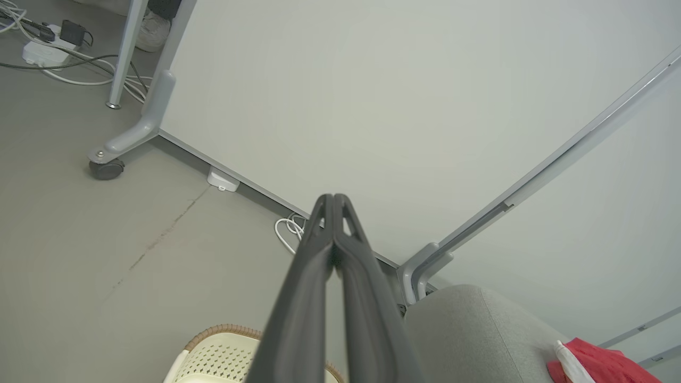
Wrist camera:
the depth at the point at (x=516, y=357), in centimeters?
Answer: Approximately 48.5 centimeters.
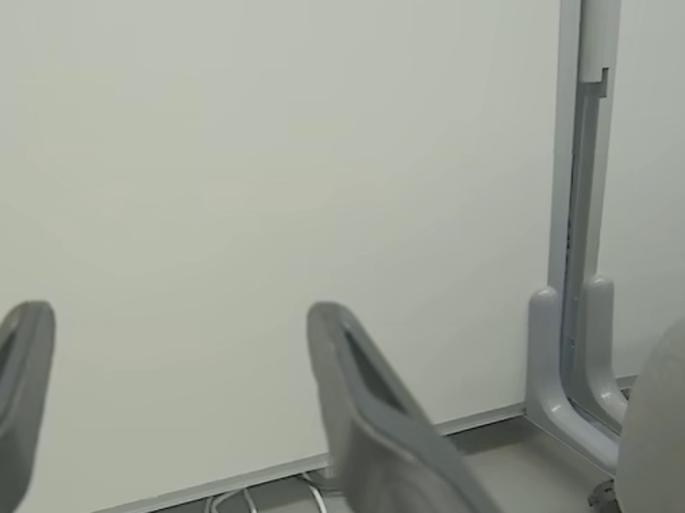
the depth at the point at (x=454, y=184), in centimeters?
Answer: Approximately 81.3 centimeters.
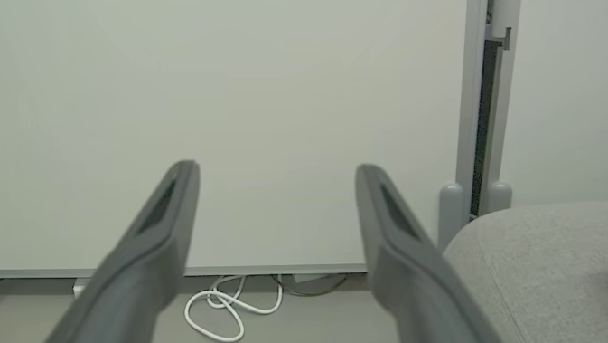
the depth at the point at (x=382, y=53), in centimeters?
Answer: Approximately 69.9 centimeters.
